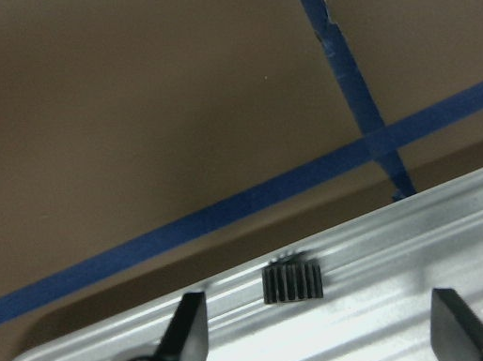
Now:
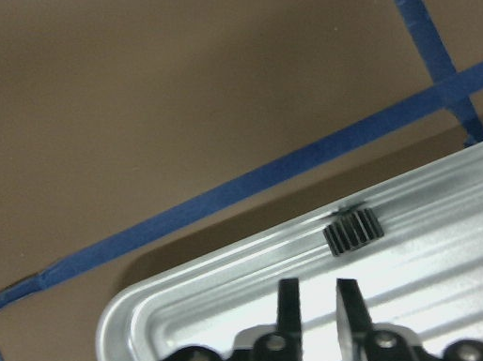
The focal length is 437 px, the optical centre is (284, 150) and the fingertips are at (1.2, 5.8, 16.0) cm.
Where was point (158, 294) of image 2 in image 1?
[62, 360]
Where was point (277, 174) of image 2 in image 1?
[201, 226]
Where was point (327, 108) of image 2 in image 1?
[255, 157]
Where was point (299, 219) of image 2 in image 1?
[229, 272]
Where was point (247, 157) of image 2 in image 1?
[170, 206]
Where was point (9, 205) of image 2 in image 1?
out of view
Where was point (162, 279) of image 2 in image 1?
[65, 343]
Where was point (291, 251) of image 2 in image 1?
[225, 306]
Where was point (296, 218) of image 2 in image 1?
[226, 271]
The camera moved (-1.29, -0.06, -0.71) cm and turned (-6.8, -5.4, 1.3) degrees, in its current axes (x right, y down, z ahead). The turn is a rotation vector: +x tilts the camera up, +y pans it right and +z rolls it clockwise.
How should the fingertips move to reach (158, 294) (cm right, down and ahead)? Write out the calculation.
Match in image 1: (62, 360)
Lens distortion: small
With the camera's turn undone = (62, 360) rotated by (6.8, 5.4, -1.3) degrees = (124, 296)
Disparity in x = 124 − 158 = -34 px
Pixels from centre = 124 − 284 = -160 px
Depth = (focal length × move right − pixels from centre × move ahead) / disparity = (437 × (-1.29) − (-160) × (-0.71)) / (-34) = (-563.73 − 113.6) / (-34) = -677.33 / (-34) = 19.9 cm
Right of the camera = (x − centre x) × depth / focal length = (158 − 284) × 19.9 / 437 = -5.7 cm
Down from the camera = (y − centre y) × depth / focal length = (294 − 150) × 19.9 / 437 = 6.6 cm
Offset = (right, down, depth) − fingertips = (-5.7, 6.6, 19.9) − (1.2, 5.8, 16.0) = (-6.9, 0.8, 3.9) cm
If I closed now, would that point be between the fingertips? no
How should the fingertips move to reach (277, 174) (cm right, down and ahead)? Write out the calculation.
Match in image 1: (201, 226)
Lens distortion: small
With the camera's turn undone = (201, 226) rotated by (6.8, 5.4, -1.3) degrees = (245, 174)
Disparity in x = 245 − 277 = -32 px
Pixels from centre = 245 − 284 = -39 px
Depth = (focal length × move right − pixels from centre × move ahead) / disparity = (437 × (-1.29) − (-39) × (-0.71)) / (-32) = (-563.73 − 27.69) / (-32) = -591.42 / (-32) = 18.5 cm
Right of the camera = (x − centre x) × depth / focal length = (277 − 284) × 18.5 / 437 = -0.3 cm
Down from the camera = (y − centre y) × depth / focal length = (174 − 150) × 18.5 / 437 = 1.0 cm
Offset = (right, down, depth) − fingertips = (-0.3, 1.0, 18.5) − (1.2, 5.8, 16.0) = (-1.5, -4.8, 2.5) cm
If I closed now, would that point be between the fingertips? no
